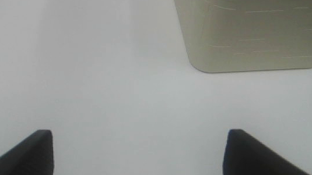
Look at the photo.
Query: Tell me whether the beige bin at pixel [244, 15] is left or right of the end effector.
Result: right
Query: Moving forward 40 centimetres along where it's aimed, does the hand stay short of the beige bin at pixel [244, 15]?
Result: no
